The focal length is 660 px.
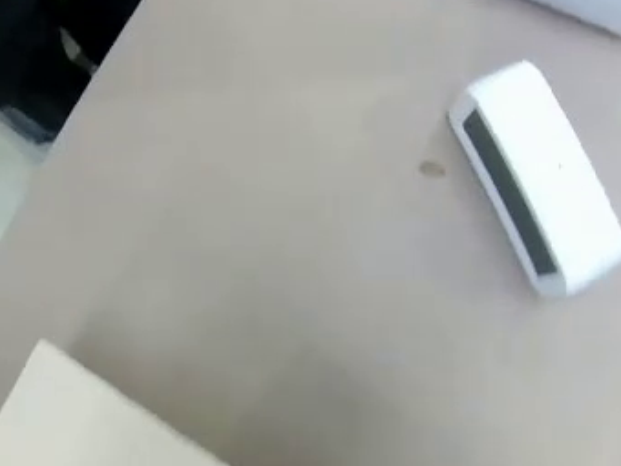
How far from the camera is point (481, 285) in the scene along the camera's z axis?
1.436 feet

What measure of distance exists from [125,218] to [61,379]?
0.151 metres

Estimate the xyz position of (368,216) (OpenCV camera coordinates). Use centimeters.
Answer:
(3.9, -1.1, 44.4)

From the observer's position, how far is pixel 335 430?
430 mm

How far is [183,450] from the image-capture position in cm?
32.0

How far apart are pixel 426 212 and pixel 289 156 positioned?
10.0 centimetres

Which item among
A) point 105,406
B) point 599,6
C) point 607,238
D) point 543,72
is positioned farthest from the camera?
point 543,72

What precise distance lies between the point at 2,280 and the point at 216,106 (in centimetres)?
20.0

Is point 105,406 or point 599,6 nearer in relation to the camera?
point 105,406

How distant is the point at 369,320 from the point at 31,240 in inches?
9.69

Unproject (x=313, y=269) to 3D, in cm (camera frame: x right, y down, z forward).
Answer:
(0.2, 2.4, 44.1)

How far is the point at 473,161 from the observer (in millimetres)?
438

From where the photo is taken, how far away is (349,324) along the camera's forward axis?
43.7cm

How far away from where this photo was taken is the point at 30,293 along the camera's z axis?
44.4 centimetres

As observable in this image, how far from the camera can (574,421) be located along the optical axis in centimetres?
42.7

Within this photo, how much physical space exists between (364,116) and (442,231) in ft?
0.308

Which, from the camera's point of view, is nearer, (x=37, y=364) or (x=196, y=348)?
(x=37, y=364)

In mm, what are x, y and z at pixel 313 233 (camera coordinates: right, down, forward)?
(2, 0, 443)

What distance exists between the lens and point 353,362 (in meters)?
0.434

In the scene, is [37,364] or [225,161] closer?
[37,364]

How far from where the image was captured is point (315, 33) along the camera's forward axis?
0.458m

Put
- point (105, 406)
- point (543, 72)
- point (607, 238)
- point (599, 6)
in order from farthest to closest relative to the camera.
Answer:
point (543, 72)
point (599, 6)
point (607, 238)
point (105, 406)

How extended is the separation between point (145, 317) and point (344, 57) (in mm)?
228
